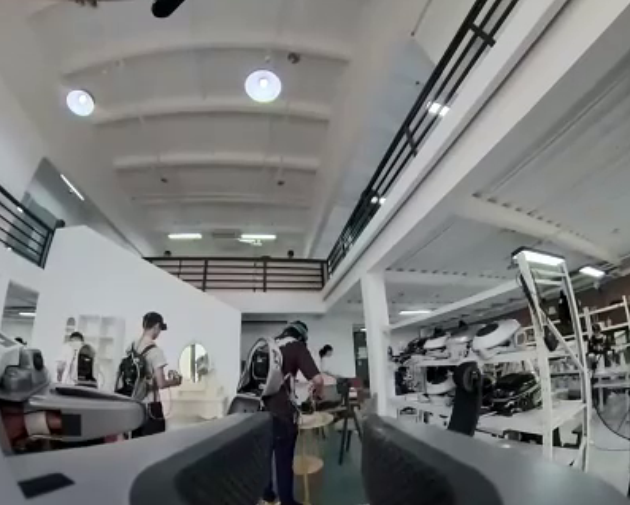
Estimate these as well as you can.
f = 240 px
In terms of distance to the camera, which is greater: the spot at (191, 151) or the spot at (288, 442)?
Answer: the spot at (191, 151)
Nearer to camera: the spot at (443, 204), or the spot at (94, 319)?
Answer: the spot at (443, 204)
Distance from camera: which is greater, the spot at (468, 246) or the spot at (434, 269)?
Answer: the spot at (434, 269)
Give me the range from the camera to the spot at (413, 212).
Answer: 2.15 meters
